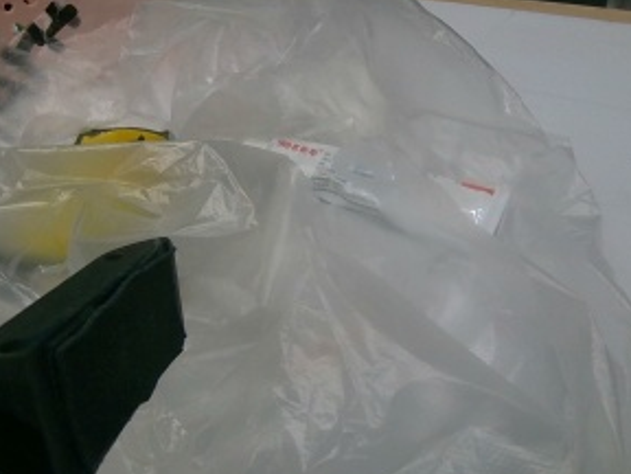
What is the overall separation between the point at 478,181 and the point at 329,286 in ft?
0.320

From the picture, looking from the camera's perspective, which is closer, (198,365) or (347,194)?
(198,365)

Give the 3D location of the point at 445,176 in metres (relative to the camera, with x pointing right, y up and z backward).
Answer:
(0.065, 0.030, -0.230)

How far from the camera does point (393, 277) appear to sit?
178 mm

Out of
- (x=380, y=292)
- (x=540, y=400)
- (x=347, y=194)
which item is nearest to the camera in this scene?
(x=540, y=400)

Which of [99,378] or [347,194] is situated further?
[347,194]

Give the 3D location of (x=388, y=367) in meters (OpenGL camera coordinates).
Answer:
(0.023, -0.041, -0.148)

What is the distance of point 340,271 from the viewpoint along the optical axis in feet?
0.598

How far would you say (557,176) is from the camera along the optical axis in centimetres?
22.1

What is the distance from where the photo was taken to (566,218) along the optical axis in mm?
198

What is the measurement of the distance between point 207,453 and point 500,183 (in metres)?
0.170

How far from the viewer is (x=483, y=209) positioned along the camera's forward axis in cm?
20.8

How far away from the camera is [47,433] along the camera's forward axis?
6.0cm

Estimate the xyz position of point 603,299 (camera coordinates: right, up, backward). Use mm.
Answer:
(106, -23, -164)

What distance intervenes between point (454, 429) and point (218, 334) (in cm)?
8.6

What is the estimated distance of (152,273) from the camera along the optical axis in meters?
0.081

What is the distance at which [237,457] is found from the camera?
0.138 m

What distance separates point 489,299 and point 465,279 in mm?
12

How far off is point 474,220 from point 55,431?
173mm

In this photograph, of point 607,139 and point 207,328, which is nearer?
point 207,328

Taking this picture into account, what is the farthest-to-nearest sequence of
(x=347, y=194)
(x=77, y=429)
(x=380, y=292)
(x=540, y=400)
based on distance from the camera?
(x=347, y=194) → (x=380, y=292) → (x=540, y=400) → (x=77, y=429)

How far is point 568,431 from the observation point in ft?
0.429

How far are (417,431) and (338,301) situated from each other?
55 mm
